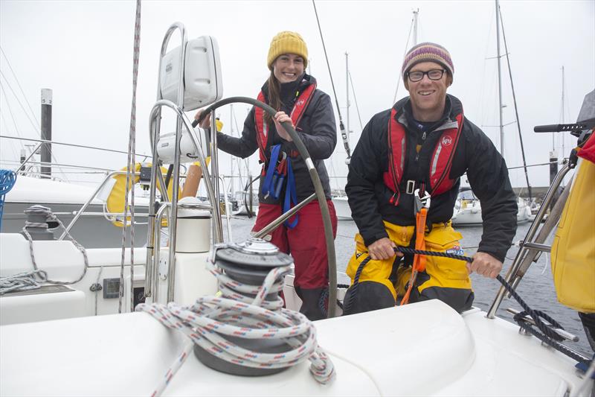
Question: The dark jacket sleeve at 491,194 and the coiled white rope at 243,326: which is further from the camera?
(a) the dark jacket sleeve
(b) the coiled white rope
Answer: (a) the dark jacket sleeve

